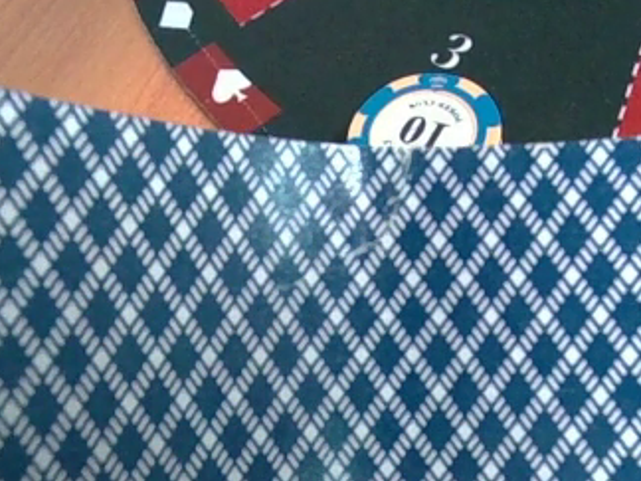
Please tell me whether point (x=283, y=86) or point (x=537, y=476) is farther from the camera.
Point (x=283, y=86).
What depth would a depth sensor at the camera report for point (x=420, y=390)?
2.3in.
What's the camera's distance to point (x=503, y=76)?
9.1in.
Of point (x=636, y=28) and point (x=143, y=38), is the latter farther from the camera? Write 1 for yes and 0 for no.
1
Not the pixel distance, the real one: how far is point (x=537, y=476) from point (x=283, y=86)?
8.1in.
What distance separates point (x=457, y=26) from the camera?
9.7in.
